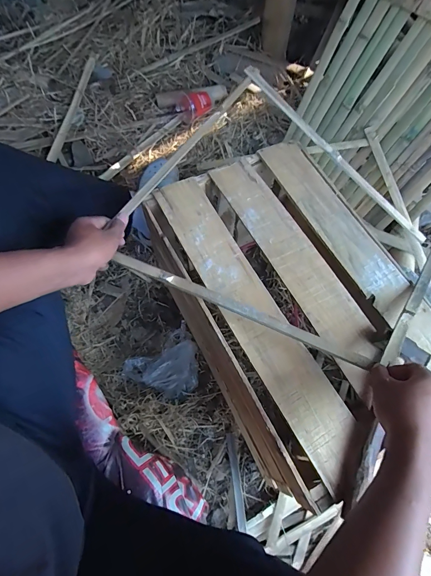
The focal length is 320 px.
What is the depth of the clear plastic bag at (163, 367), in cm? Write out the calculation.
Endpoints: (126, 380), (190, 336)
True size ≈ 18.6 cm
Size in pixels = sqrt((190 - 126)^2 + (380 - 336)^2) = 78 px
Depth = focal length * true size / size in pixels = 320 * 18.6 / 78 = 76.3 cm
